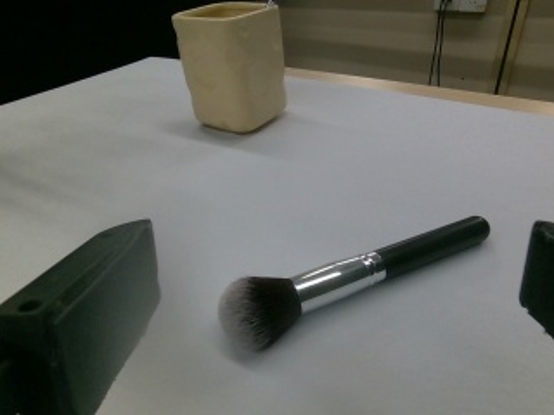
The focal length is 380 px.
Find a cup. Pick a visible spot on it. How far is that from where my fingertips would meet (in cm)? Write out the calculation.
Where the fingertips would meet: pixel (333, 229), depth ≈ 11.2 cm
Cup: pixel (229, 31), depth ≈ 31.6 cm
Forward = object depth - fingertip depth = 31.6 - 11.2 = 20.4 cm
Right of the fingertips ≈ -7.2 cm
Down from the fingertips ≈ -15.4 cm
Straight-line distance = sqrt(forward^2 + right^2 + down^2) = sqrt(20.4^2 + (-7.2)^2 + (-15.4)^2) = 26.6 cm
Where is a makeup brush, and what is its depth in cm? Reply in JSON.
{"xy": [262, 305], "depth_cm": 17.6}
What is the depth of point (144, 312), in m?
0.082
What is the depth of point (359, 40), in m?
1.527
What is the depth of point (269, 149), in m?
0.349
